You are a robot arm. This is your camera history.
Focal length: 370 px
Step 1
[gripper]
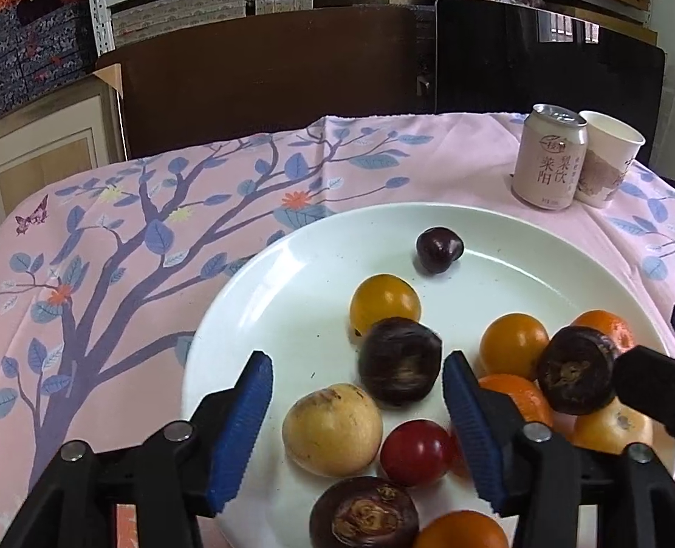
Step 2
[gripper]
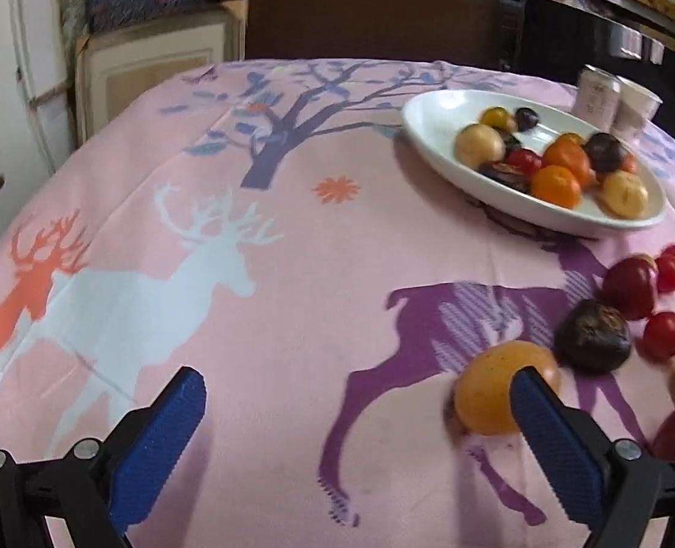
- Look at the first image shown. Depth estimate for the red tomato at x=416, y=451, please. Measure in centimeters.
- 13.1 cm
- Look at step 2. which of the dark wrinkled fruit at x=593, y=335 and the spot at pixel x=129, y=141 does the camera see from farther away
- The spot at pixel x=129, y=141
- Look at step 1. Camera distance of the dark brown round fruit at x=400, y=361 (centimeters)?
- 15.8 cm
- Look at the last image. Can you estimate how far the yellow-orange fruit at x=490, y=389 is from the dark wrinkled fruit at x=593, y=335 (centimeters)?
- 7.4 cm
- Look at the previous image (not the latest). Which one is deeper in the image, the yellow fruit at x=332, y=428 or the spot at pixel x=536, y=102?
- The spot at pixel x=536, y=102
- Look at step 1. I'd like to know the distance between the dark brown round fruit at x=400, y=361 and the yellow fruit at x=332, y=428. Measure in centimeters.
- 4.4 cm
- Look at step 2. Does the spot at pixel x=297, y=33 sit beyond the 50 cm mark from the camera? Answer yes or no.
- Yes
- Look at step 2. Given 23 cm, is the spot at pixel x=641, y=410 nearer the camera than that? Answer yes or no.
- Yes
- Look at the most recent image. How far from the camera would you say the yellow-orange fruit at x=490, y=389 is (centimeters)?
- 12.5 cm
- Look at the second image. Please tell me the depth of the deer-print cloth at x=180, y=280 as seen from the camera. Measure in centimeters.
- 19.7 cm
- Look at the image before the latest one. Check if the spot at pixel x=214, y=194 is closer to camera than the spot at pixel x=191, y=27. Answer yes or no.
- Yes
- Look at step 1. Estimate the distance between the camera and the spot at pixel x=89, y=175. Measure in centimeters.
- 40.9 cm
